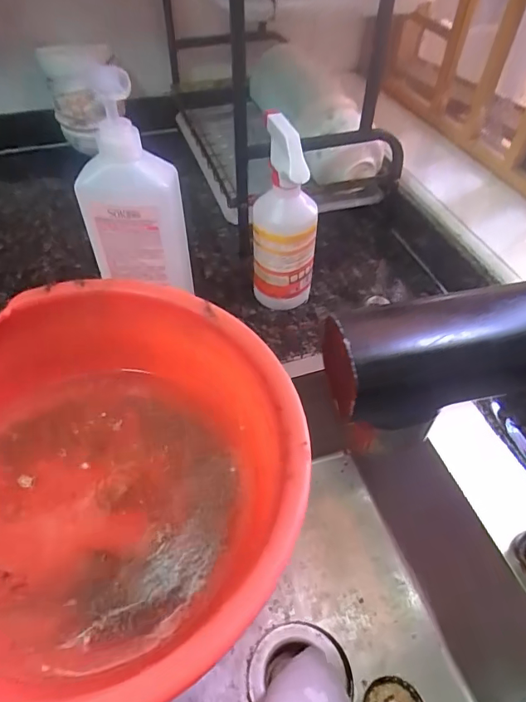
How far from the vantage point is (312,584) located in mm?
572

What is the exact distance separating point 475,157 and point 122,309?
0.59 meters

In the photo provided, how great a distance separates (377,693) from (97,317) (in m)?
0.48

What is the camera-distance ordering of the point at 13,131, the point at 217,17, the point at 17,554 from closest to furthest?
1. the point at 17,554
2. the point at 217,17
3. the point at 13,131

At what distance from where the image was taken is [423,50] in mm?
940

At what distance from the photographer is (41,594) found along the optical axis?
35.9cm

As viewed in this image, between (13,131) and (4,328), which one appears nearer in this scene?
(4,328)

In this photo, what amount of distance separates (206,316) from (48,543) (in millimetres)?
231

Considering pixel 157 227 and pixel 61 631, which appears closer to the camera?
pixel 61 631

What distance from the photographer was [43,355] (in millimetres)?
453

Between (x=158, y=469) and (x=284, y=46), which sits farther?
(x=284, y=46)

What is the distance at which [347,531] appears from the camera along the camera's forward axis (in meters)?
0.61

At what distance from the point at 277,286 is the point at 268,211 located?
0.09 metres

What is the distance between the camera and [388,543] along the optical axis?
0.60 metres

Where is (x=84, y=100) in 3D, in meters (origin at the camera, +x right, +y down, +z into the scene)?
(-0.251, -0.351, 0.659)

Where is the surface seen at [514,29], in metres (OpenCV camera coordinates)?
(0.342, -0.436, 0.637)

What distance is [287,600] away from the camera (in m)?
0.56

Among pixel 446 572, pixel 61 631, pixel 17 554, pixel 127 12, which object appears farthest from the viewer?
pixel 446 572

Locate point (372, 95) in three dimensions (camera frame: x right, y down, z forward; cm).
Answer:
(13.5, -31.6, 58.1)

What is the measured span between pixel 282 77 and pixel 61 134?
41.4 cm

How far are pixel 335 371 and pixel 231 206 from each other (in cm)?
26.8

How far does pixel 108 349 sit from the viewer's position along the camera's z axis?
18.63 inches

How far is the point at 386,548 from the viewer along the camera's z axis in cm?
59.6
